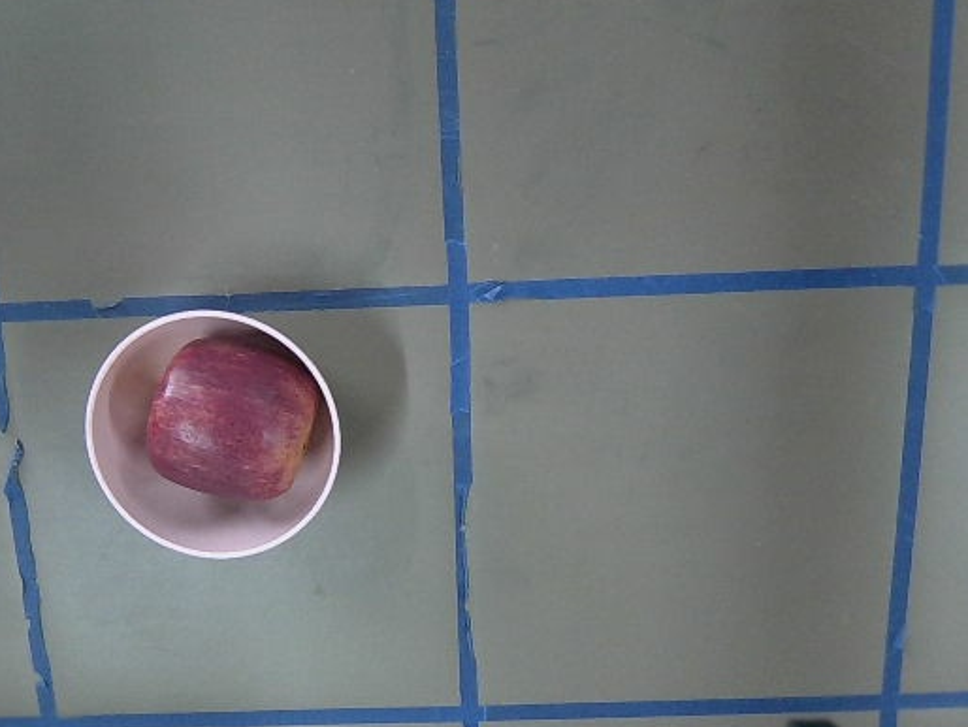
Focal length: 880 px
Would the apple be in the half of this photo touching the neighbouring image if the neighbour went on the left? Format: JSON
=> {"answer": "yes"}
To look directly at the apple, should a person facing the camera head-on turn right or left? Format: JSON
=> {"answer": "right"}
